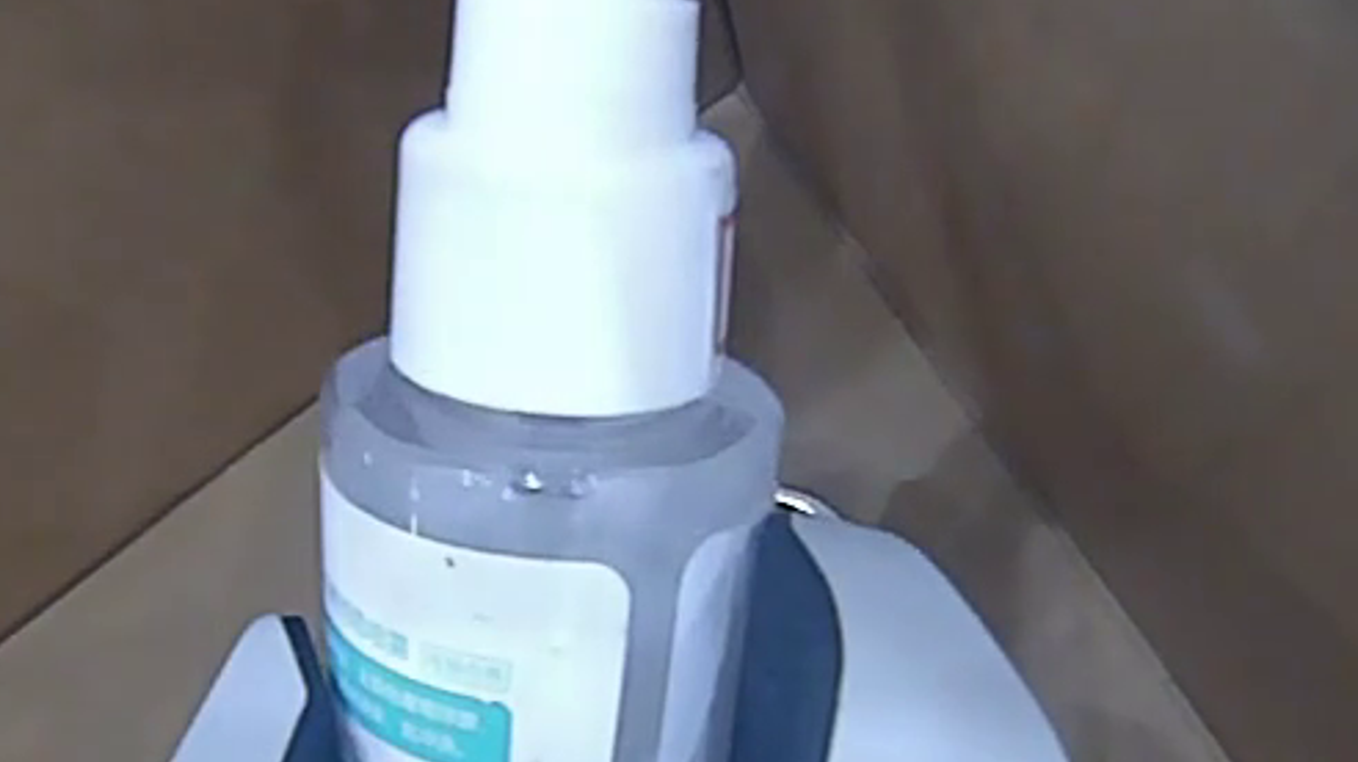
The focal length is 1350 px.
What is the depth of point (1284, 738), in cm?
15.5
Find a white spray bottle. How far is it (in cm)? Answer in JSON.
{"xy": [550, 473], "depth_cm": 9.3}
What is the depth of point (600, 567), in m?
0.095
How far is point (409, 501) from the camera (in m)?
0.095
